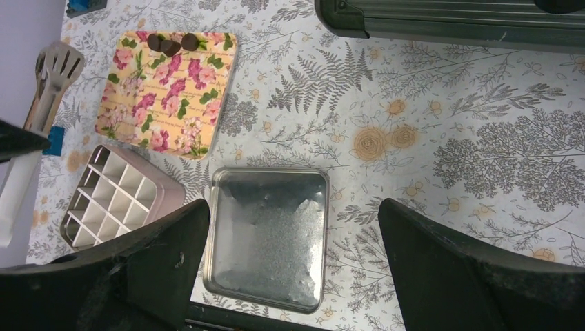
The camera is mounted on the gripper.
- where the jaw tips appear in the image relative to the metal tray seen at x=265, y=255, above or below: Above.
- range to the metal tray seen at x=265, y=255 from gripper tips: 29.0 cm.
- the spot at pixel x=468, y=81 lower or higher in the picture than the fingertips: Higher.
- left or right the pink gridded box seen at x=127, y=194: Left.
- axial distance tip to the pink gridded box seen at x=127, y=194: 18.5 cm.
